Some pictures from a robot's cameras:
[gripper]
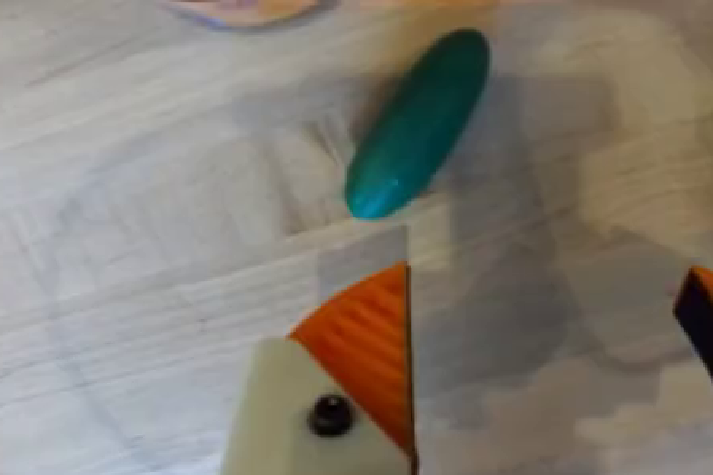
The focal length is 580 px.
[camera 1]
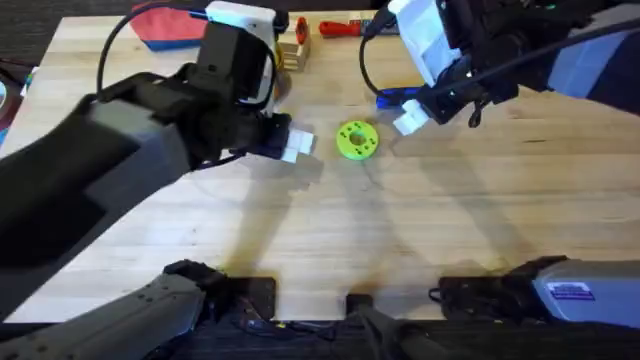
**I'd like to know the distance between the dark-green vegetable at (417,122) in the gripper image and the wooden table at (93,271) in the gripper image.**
Straight line: 166 mm.

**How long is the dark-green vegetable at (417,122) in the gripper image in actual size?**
Best guess, 96 mm.

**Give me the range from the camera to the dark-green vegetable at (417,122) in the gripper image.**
Maybe 243 mm.

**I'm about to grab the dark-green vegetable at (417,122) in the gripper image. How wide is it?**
Approximately 36 mm.

